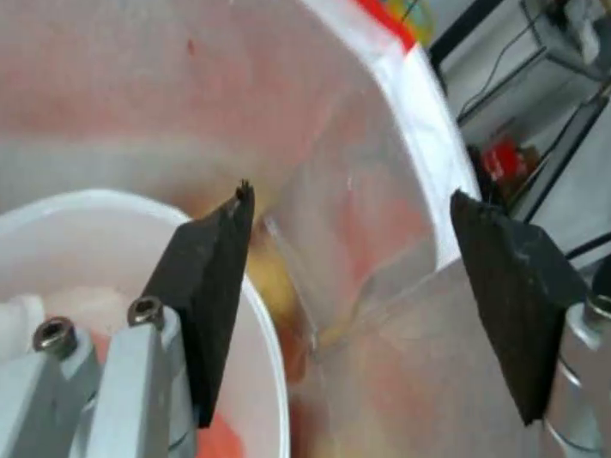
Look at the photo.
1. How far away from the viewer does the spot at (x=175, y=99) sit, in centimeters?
27.6 centimeters
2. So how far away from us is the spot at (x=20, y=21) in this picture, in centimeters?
19.8 centimeters
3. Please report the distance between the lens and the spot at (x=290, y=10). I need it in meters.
0.228 meters
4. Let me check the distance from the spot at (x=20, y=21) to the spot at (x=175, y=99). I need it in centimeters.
9.2 centimeters
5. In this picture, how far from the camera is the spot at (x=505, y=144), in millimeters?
2224 millimeters
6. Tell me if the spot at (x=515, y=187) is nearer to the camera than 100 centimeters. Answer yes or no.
no
